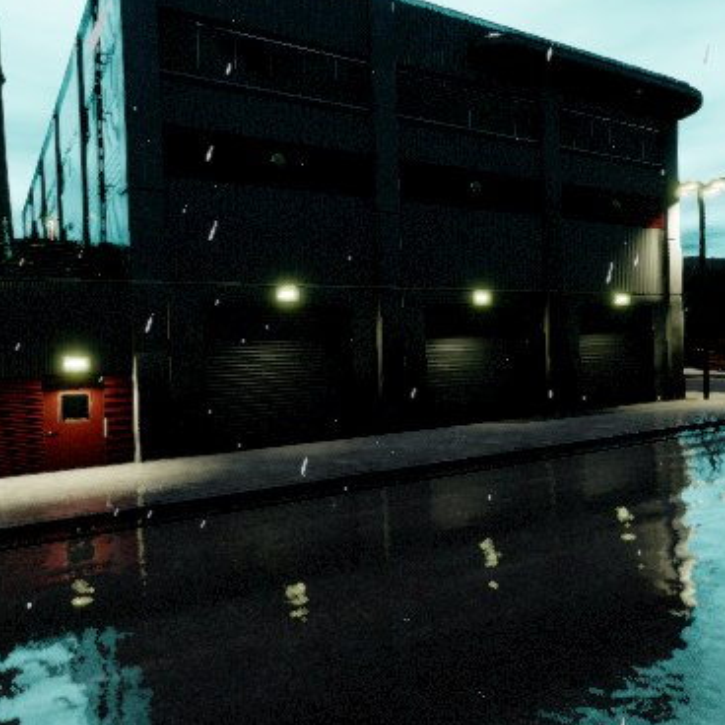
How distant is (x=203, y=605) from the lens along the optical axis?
7.86 meters

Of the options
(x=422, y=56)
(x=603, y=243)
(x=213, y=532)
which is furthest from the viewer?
(x=603, y=243)

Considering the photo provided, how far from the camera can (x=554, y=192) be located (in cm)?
2546

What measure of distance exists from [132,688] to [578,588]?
5.40 m

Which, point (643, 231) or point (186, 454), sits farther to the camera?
point (643, 231)

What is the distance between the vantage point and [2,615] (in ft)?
25.2

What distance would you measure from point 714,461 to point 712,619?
10.3 m

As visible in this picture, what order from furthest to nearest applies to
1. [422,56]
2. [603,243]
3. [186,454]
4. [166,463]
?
[603,243], [422,56], [186,454], [166,463]

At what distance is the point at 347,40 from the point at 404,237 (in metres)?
6.68

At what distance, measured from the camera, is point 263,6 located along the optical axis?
19.0 meters

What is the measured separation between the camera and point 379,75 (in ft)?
68.9

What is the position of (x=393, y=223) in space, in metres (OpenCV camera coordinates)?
(1.00, -4.73, 21.31)

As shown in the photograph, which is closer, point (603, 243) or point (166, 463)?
point (166, 463)

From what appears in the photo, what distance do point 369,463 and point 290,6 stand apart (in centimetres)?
1437

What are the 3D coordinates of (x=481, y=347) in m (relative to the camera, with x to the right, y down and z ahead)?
(4.50, -0.60, 24.17)

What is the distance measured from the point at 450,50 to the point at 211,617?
71.1 feet

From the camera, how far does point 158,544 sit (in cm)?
1042

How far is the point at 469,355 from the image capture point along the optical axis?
2386cm

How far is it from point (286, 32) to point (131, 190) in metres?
7.34

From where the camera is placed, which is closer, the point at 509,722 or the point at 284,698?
the point at 509,722

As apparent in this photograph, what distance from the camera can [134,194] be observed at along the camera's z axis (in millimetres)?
16820

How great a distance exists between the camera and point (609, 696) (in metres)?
5.69

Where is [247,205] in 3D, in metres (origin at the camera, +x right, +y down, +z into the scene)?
(-3.49, -4.73, 18.76)
